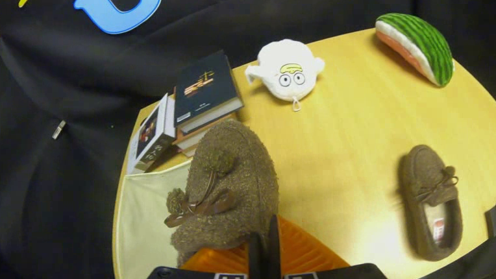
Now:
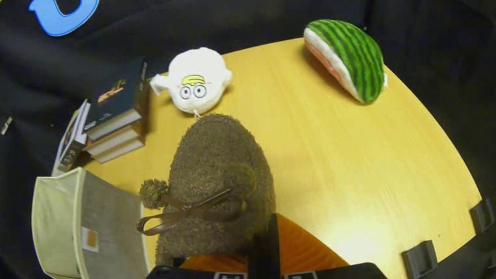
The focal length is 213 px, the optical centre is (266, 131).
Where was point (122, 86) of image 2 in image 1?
[211, 77]
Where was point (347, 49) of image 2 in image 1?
[423, 39]
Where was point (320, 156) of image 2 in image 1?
[416, 133]
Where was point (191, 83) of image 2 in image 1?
[290, 71]
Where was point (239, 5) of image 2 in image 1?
[305, 0]
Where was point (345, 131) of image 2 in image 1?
[430, 111]
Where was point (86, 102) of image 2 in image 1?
[167, 96]
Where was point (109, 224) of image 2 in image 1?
hidden
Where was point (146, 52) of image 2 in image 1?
[223, 45]
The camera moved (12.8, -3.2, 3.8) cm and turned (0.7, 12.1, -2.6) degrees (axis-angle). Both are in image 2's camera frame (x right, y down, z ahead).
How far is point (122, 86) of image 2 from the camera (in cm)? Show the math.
Match in image 1: (211, 77)
Lens distortion: too large to triangulate
Estimated depth ≈ 44.3 cm
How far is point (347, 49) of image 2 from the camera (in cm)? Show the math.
Match in image 1: (423, 39)
Lens distortion: too large to triangulate
Estimated depth ≈ 39.6 cm
